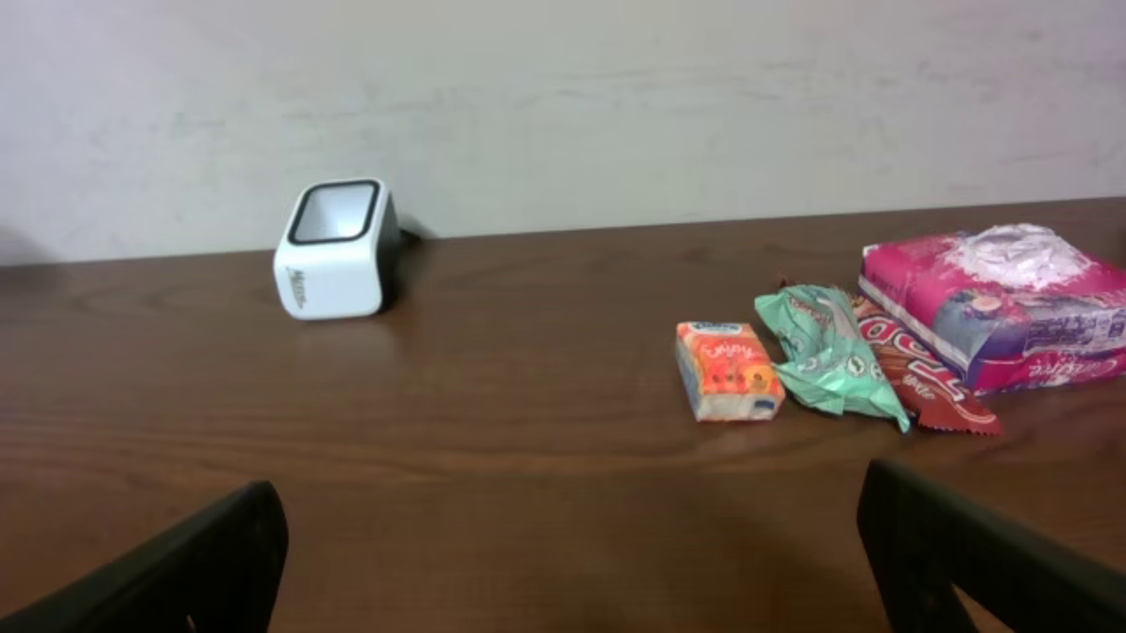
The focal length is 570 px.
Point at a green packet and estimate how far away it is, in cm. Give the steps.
Location: (827, 352)
Edges: (785, 388), (867, 347)
Apparent span = √((867 − 785)² + (388 − 347)²) = 92 px
Actual span ≈ 5.5 cm
Depth = focal length × actual span ÷ apparent span = 570 × 5.5 ÷ 92 = 34.1 cm
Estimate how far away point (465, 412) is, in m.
0.38
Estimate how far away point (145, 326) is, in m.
0.52
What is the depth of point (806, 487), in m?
0.30
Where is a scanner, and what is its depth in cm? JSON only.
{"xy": [331, 250], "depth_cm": 46.5}
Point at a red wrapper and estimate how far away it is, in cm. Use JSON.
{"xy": [931, 396], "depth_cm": 32.4}
